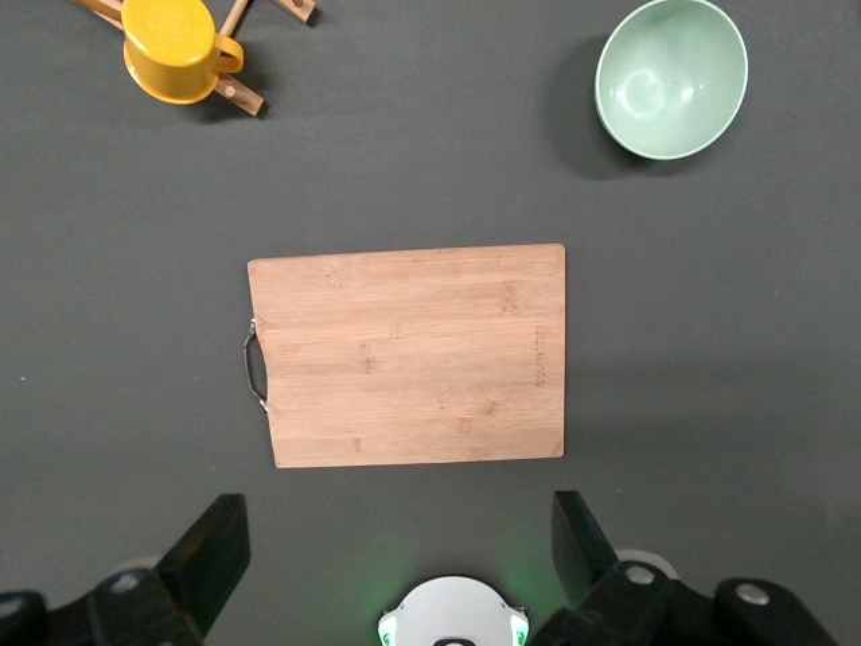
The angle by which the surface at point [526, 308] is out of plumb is 89°.
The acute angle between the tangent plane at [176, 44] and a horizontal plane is 23°.
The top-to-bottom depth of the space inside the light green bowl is 0.046m.
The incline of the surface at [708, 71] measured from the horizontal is 53°.
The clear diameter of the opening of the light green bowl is 0.126m.
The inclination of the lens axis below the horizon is 78°.
